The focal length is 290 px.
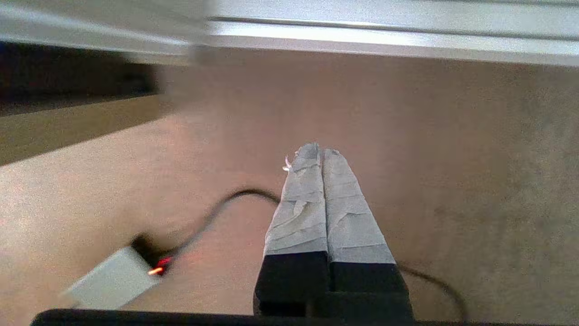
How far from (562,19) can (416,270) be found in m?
0.475

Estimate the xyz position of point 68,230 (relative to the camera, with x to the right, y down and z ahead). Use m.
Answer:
(-0.480, 0.137, 0.625)

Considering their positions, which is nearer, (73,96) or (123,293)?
(73,96)

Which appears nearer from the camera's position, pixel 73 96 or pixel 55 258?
pixel 73 96

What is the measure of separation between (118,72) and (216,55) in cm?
15.8

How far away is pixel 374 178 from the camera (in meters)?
0.550

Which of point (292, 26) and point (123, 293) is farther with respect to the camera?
point (123, 293)

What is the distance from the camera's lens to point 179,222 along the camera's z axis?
60.4cm

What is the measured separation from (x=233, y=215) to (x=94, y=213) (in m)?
0.295

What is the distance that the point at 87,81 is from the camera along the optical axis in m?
0.354

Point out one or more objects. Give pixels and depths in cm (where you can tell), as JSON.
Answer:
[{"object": "small white box", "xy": [111, 283], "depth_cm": 59.6}, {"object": "black cable", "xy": [247, 192]}]

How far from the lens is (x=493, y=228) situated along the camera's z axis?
56.8 cm

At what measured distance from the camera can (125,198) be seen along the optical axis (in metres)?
0.594

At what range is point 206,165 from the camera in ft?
1.849

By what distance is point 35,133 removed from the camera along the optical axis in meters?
0.272

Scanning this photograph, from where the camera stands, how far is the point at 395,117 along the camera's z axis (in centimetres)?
51.7

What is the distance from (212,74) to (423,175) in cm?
42.4

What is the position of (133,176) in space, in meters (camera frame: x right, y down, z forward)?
(-0.312, 0.020, 0.579)
